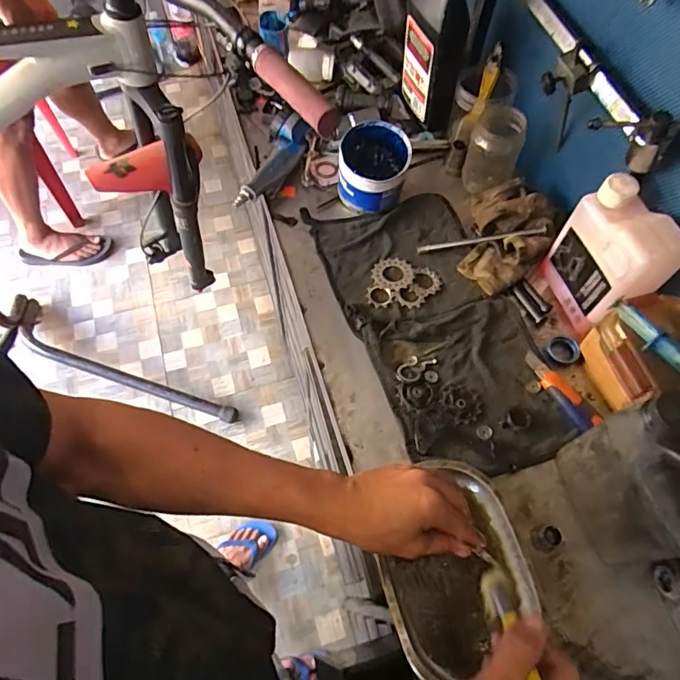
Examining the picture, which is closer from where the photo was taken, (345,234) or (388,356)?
(388,356)

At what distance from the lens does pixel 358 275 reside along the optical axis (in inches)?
27.43

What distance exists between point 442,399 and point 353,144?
39.1cm

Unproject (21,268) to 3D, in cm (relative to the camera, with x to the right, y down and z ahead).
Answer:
(-106.8, -24.0, 163.1)

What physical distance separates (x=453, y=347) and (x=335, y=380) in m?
0.164

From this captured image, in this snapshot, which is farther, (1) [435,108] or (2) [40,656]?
(1) [435,108]

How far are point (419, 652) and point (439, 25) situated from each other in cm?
76.1

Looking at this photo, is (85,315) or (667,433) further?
(85,315)

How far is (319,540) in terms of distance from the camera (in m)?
1.314

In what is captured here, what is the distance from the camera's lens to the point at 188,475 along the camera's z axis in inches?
15.84

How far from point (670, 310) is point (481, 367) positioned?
0.215 meters

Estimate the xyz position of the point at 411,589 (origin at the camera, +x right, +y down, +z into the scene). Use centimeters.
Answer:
(7.7, 26.7, 52.1)

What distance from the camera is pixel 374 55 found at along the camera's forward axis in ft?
2.822

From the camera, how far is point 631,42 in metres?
0.525

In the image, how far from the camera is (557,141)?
68.1cm

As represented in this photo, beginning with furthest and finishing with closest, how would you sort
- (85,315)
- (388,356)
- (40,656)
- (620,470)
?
(85,315) > (388,356) > (620,470) > (40,656)

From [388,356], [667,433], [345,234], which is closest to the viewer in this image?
[667,433]

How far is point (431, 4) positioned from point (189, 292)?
3.909 ft

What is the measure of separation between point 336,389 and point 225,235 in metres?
1.300

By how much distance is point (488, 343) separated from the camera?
647 millimetres

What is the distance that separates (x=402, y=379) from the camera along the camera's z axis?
620 millimetres

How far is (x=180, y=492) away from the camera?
0.402 m

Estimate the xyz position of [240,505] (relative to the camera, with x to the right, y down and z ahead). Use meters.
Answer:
(-0.083, 0.138, 0.408)
